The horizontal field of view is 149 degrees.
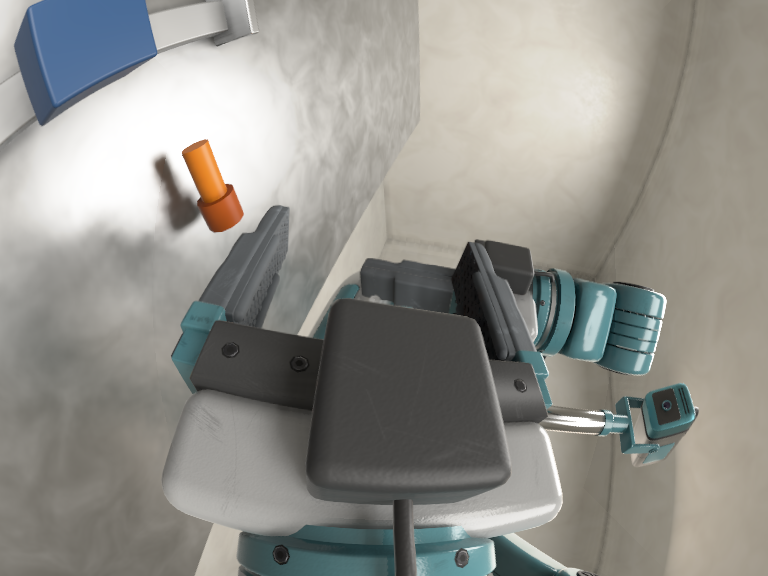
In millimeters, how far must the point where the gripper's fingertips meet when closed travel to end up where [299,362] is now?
100

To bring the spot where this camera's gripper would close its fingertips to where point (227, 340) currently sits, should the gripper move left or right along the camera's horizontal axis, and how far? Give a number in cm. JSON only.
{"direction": "left", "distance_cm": 3.5}

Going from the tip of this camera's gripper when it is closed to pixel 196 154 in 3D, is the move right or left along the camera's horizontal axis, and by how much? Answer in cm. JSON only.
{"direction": "left", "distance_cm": 11.3}

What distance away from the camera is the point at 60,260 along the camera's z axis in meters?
0.09

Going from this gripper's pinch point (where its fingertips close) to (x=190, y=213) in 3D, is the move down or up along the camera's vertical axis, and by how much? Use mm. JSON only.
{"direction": "up", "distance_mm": 33}

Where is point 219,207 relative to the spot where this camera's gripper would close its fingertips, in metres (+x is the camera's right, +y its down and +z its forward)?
(-0.107, -0.031, 0.017)

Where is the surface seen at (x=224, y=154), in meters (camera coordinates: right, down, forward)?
(-0.133, -0.111, 0.203)

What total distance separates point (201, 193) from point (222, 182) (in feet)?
0.05

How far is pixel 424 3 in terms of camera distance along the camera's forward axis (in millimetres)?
1797

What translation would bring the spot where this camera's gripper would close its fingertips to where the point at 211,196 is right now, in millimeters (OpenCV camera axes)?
(-112, -38, 13)

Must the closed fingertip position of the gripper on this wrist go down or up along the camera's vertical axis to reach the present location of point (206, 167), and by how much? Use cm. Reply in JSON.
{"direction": "up", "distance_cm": 5.4}

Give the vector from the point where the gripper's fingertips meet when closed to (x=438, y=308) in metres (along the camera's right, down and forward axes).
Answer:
(0.046, 0.039, 0.068)

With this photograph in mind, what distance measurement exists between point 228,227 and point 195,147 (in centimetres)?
6.3

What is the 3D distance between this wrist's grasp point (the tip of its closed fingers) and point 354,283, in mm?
429

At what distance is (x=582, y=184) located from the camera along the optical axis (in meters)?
2.70

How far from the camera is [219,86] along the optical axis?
170 millimetres

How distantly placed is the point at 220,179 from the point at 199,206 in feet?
0.08

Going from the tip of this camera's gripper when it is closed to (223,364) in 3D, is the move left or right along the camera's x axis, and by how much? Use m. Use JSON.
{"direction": "left", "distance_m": 0.034}

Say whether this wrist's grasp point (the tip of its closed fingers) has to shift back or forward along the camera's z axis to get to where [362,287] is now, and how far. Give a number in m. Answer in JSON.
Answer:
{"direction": "forward", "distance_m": 0.082}

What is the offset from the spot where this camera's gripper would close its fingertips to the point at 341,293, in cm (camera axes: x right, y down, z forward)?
(-7.7, 3.4, 40.6)
